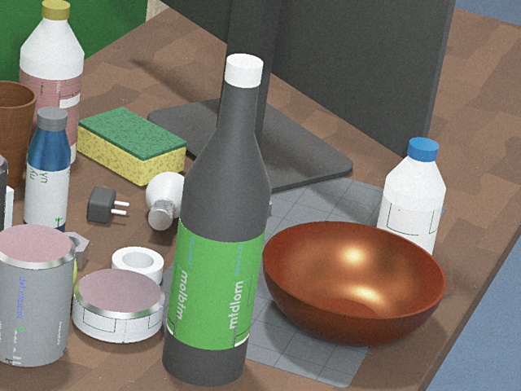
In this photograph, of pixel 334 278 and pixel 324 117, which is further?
pixel 324 117

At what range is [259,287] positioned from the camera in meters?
1.502

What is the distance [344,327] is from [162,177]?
31.1 cm

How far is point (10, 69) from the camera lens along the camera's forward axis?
215.8cm

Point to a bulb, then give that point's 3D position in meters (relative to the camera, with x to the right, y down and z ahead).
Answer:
(164, 199), at (-0.101, 0.005, 1.559)

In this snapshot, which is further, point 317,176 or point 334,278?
point 317,176

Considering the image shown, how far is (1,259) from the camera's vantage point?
128.2cm

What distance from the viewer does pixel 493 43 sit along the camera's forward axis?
7.205ft

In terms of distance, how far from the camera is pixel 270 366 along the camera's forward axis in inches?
54.42

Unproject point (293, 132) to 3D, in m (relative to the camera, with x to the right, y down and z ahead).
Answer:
(0.040, -0.076, 1.810)

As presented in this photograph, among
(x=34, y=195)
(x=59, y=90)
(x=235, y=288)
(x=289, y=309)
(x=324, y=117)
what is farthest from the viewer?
(x=324, y=117)

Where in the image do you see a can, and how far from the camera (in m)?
(118,306), 1.371 m

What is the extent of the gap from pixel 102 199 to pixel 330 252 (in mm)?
248

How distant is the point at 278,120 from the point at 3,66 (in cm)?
50.2

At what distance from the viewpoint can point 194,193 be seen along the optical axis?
1262 mm

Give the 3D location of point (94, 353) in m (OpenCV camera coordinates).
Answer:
(-0.151, 0.144, 1.362)

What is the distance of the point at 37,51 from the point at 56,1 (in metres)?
0.060

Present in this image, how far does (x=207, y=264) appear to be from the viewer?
128.0 centimetres

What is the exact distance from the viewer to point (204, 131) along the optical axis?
1.779m
